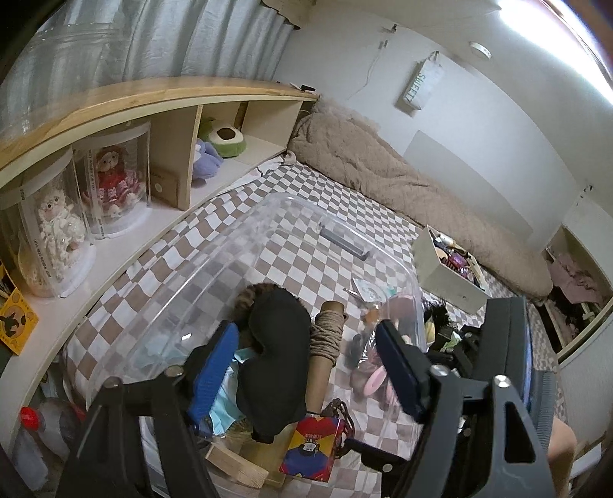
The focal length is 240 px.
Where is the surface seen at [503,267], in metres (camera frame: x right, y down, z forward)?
(1.146, 0.025, 0.995)

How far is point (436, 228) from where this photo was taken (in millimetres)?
1036

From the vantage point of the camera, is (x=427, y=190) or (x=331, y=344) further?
(x=427, y=190)

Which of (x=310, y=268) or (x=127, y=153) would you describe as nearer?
(x=127, y=153)

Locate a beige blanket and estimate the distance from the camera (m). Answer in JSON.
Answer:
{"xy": [402, 184], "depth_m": 1.040}

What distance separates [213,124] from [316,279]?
2.085ft

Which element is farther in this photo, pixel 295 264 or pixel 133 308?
pixel 295 264

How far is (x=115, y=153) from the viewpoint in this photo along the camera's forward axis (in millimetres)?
321

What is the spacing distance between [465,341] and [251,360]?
0.255 meters

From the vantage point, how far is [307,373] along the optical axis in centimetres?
31.4

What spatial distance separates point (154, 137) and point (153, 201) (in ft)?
0.522

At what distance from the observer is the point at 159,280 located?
0.373 metres

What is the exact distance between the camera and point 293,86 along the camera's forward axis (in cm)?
94.6

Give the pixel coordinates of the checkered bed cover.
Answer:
(245, 207)

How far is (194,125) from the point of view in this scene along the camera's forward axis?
352 mm

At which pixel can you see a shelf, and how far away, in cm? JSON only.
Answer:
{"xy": [161, 95], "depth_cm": 22.7}

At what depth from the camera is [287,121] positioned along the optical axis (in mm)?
918

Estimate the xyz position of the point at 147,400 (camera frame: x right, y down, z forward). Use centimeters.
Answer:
(-5.6, 4.9, 6.0)

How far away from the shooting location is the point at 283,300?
14.63 inches

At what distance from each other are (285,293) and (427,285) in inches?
21.82
